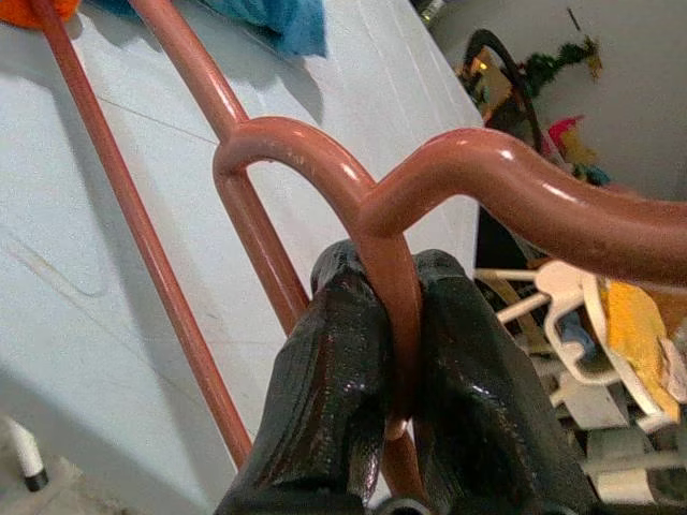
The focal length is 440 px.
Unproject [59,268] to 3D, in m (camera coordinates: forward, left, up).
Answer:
(0.146, 0.095, -0.005)

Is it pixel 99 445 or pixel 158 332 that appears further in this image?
pixel 158 332

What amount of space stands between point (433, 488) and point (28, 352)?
126 mm

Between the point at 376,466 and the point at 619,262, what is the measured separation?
0.148 ft

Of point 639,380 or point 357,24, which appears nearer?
point 357,24

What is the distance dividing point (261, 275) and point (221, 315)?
0.09m

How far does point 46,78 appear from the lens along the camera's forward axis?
0.17 meters

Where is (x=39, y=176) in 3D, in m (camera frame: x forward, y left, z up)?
(0.152, 0.107, 0.027)

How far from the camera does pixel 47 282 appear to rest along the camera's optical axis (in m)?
0.14

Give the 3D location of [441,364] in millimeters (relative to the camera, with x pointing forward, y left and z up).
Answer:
(63, -14, -16)

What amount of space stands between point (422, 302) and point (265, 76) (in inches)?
10.04

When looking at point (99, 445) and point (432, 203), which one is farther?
point (99, 445)

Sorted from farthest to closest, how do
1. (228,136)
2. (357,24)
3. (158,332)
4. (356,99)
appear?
(357,24), (356,99), (158,332), (228,136)

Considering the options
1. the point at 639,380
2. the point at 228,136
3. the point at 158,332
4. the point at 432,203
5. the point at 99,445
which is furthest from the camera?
the point at 639,380

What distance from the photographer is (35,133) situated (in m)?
0.16

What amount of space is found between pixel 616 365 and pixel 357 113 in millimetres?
1071

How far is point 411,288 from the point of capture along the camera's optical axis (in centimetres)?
7.2

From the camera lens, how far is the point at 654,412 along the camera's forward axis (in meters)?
1.15

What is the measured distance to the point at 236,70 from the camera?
0.27 m

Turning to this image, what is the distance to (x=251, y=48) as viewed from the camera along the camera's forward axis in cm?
28.8

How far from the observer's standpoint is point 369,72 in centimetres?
44.0

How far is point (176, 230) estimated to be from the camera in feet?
0.61

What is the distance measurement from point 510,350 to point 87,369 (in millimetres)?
133
